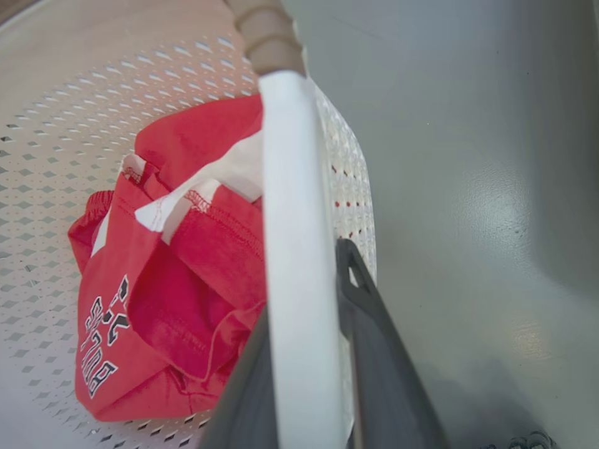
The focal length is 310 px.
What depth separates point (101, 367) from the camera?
0.172 metres

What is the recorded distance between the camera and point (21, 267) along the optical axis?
0.718 ft

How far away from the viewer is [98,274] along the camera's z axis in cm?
17.9

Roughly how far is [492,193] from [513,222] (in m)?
0.024

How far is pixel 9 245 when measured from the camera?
0.706 feet

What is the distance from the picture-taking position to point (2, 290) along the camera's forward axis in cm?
20.9

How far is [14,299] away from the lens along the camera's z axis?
21.3cm

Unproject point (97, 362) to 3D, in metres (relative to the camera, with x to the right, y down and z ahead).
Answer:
(-0.113, 0.077, 0.173)

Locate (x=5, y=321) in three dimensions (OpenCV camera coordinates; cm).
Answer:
(-20.0, 6.6, 20.9)

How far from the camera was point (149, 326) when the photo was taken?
15.7 cm

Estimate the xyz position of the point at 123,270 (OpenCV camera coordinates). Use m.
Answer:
(-0.092, 0.024, 0.163)

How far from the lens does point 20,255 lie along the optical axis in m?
0.220

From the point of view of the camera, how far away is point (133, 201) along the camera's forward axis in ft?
0.560
